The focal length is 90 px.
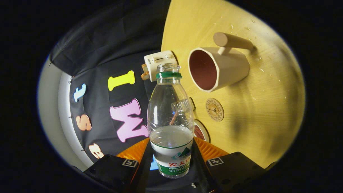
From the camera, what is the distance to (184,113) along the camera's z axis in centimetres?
9.9

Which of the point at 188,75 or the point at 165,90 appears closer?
the point at 165,90

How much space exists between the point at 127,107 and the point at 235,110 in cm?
69.2

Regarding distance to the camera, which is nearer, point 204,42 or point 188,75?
point 204,42

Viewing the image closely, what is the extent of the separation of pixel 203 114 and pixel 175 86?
1.056ft

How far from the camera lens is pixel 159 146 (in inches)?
3.62

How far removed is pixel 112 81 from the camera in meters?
0.723

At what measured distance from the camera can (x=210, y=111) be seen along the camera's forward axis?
317mm

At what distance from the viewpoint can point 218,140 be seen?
0.301m

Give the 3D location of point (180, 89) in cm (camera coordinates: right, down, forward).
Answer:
(1.0, -0.9, 10.4)

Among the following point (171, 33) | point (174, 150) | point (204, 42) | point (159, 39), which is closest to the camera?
point (174, 150)

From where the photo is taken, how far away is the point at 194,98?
16.30 inches

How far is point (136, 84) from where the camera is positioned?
28.84 inches

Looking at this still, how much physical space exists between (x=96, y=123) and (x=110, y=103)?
0.260 meters

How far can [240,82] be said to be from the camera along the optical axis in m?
0.166

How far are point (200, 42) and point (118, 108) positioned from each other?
2.410 ft

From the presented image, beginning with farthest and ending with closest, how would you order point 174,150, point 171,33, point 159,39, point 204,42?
point 159,39, point 171,33, point 204,42, point 174,150

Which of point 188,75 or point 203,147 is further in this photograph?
point 188,75

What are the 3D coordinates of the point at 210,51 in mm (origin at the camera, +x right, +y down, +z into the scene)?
(52, -70, 102)

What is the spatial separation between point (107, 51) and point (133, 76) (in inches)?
19.19

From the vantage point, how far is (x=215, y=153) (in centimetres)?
7.8

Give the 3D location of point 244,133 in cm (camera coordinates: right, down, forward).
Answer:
(19.8, 11.4, 17.1)

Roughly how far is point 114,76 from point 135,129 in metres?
0.593
